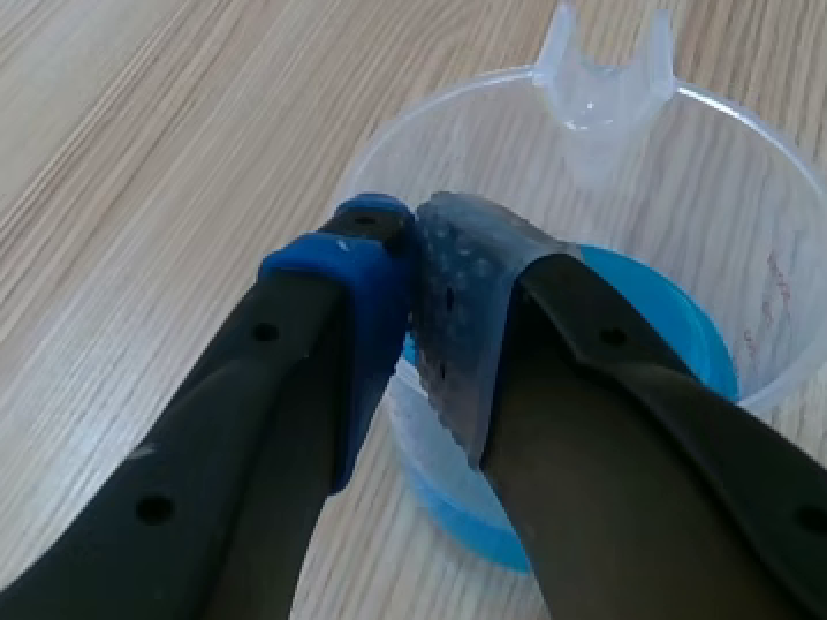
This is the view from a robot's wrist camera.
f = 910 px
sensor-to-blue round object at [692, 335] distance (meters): 0.21
